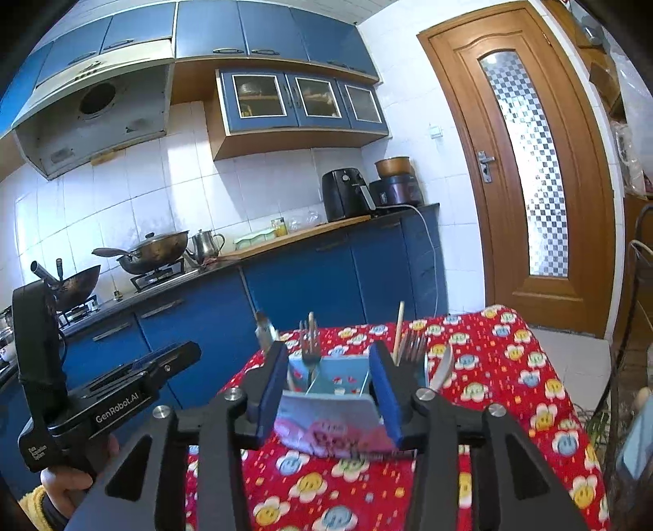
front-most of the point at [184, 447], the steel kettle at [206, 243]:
point at [184, 447]
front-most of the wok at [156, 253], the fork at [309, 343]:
fork
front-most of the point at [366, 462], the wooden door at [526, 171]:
point at [366, 462]
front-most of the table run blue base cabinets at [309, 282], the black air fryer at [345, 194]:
table run blue base cabinets
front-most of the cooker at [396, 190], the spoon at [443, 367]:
spoon
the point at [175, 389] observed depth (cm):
65.8
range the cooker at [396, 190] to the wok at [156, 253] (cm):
126.6
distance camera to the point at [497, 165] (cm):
101.3
